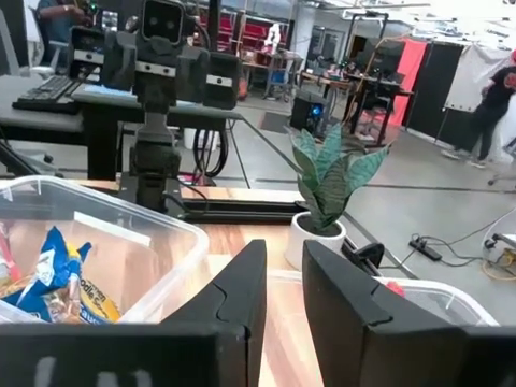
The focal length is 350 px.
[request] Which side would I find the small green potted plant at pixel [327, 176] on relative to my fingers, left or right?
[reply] I'm going with right.
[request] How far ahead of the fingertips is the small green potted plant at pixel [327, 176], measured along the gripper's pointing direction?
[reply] It's 40.7 centimetres.
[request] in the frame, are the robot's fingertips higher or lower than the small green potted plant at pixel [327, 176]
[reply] The robot's fingertips are lower in the frame.
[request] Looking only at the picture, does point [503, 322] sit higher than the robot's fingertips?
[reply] No.
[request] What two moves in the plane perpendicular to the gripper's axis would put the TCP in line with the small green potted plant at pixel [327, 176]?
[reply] It's 10.5 centimetres right and 10.3 centimetres down in the gripper's frame.
